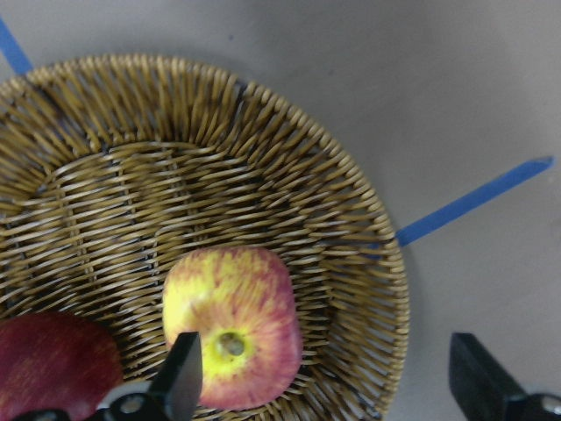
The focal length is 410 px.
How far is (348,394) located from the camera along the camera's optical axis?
231 millimetres

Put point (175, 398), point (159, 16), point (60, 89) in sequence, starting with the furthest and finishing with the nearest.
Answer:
1. point (159, 16)
2. point (60, 89)
3. point (175, 398)

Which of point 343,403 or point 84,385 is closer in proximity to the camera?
point 84,385

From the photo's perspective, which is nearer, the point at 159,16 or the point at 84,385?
the point at 84,385

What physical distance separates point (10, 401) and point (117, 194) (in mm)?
108

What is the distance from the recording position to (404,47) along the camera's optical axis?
22.5cm

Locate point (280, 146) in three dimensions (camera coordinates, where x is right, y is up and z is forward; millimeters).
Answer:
(-4, 32, 211)

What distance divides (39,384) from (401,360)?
0.170 meters

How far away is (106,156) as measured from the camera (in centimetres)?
22.1

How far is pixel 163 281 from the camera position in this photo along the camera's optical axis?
0.238 m

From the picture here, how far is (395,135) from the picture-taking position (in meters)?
0.234

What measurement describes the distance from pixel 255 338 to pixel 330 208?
3.14 inches

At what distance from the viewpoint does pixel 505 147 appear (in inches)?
9.40

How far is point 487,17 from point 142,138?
0.200 m

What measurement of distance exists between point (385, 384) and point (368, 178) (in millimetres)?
113

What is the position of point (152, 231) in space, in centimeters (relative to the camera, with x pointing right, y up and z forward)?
(-7.6, -1.2, 23.1)

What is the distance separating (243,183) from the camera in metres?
0.233

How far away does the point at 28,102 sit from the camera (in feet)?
0.609

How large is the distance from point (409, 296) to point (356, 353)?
0.168 ft

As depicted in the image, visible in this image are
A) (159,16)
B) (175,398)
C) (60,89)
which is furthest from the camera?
(159,16)

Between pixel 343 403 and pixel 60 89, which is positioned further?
pixel 343 403

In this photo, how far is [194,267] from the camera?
0.600 feet

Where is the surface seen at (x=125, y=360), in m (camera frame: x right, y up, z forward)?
(-0.093, -0.086, 0.235)
